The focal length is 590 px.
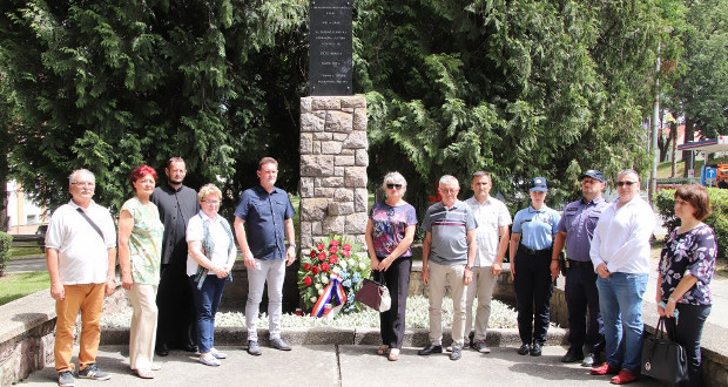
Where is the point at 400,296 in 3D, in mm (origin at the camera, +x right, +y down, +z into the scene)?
(314, 872, 5043)

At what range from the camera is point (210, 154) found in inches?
344

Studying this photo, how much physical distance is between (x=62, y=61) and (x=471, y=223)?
19.2 feet

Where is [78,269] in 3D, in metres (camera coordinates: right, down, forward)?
(-1.97, 0.52, 4.09)

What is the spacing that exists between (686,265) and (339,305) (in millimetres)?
3347

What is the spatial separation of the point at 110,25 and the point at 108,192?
2263 mm

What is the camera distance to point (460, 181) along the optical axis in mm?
9391

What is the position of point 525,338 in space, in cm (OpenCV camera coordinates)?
(140, 126, 516)

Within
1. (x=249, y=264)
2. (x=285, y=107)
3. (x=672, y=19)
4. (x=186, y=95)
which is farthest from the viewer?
(x=672, y=19)

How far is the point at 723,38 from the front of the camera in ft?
119

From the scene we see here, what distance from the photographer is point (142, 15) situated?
816cm

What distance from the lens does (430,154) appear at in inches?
357

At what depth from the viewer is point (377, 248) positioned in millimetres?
5027

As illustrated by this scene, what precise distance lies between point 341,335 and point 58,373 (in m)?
2.32

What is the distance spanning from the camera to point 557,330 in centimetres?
550

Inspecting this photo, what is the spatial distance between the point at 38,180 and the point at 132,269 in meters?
5.31

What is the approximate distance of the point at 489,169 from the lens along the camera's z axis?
9.56 meters

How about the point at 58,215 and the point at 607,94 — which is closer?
the point at 58,215

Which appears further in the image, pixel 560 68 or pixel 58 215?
pixel 560 68

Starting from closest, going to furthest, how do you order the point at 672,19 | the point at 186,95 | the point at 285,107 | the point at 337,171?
the point at 337,171
the point at 186,95
the point at 285,107
the point at 672,19

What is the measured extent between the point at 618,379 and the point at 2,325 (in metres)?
4.45

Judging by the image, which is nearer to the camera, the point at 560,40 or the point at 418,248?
the point at 560,40

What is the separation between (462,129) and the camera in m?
9.31
